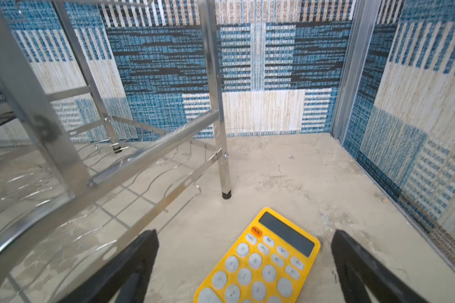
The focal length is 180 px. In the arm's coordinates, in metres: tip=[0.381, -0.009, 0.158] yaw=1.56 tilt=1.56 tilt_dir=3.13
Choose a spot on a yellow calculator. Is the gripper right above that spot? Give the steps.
Yellow calculator: pixel (262, 259)
Going straight down, the gripper lands: below the image
Gap right in the image ≈ 0.020 m
Gap up in the image ≈ 0.068 m
Image right, in the arm's axes = (cos(yaw), sin(yaw)) = (cos(1.56), sin(1.56)) = (0.011, 1.000)
Image up, in the arm's axes = (-sin(yaw), cos(yaw)) = (-1.000, 0.011)
Move = gap right × image right + gap up × image up = 0.020 × (0.011, 1.000) + 0.068 × (-1.000, 0.011) = (-0.068, 0.021) m
New position = tip + move = (0.381, -0.009) + (-0.068, 0.021) = (0.313, 0.012) m
Distance to move = √((-0.068)² + 0.021²) = 0.071 m
Lined up (within 0.02 m)? 0.071 ≥ 0.02, so no
